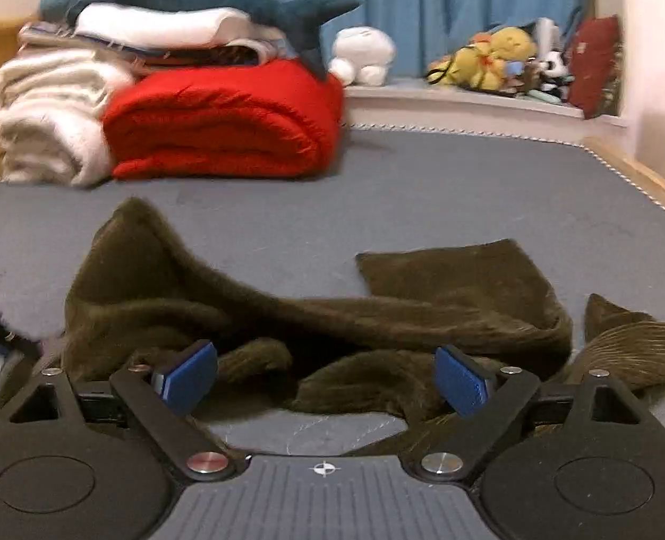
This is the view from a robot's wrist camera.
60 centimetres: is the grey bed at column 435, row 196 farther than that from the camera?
Yes.
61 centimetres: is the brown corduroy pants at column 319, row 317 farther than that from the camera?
No.
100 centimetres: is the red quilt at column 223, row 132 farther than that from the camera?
No.
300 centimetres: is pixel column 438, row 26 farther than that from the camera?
No.
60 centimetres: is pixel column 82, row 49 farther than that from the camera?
Yes.
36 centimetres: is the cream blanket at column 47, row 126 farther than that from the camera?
Yes.
